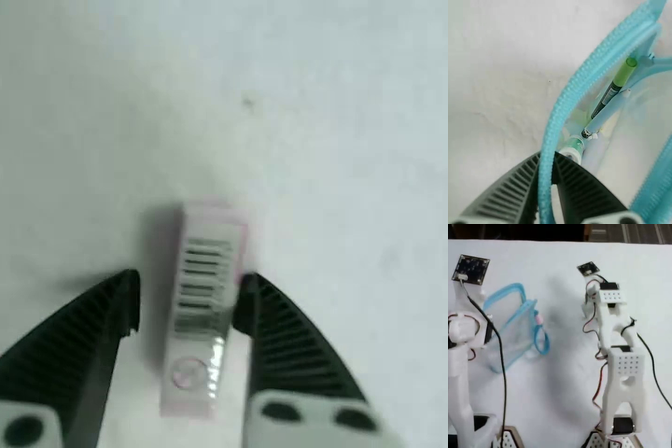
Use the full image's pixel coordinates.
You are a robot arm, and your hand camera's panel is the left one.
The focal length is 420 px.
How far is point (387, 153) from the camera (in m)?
0.12
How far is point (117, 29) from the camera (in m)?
0.11
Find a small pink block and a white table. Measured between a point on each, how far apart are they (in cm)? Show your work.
Small pink block: pixel (200, 307), depth ≈ 12.6 cm
White table: pixel (0, 111), depth ≈ 11.8 cm
Difference in the image plane ≈ 8.0 cm
Depth difference = 12.6 - 11.8 = 0.8 cm
Total distance = sqrt(difference in the image plane^2 + depth difference^2) = sqrt(8.0^2 + 0.8^2) = 8.0 cm
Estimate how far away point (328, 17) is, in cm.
11.3
